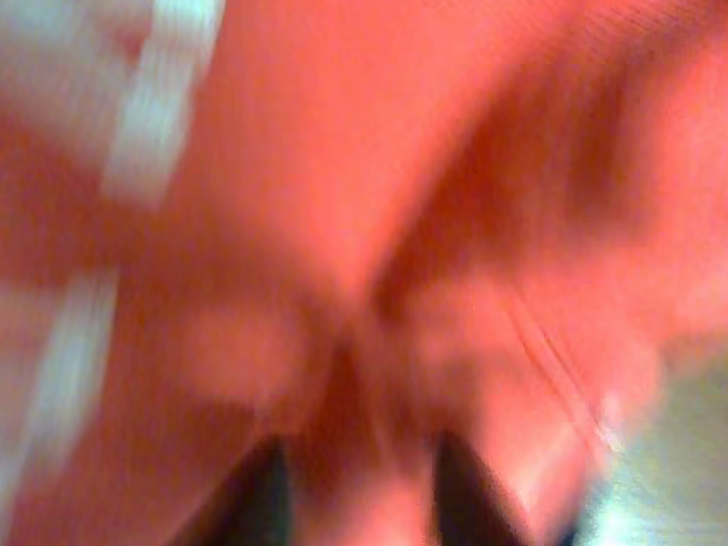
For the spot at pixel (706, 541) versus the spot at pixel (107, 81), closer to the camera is the spot at pixel (107, 81).
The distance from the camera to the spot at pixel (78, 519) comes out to 22.0 cm.
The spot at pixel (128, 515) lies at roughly 22.1 cm from the camera.
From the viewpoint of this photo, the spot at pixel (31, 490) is 21.8 cm away.
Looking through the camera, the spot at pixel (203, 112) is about 20.8 cm away.
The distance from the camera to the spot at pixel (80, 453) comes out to 21.9 cm.
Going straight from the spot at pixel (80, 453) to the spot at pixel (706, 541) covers 29.1 cm.
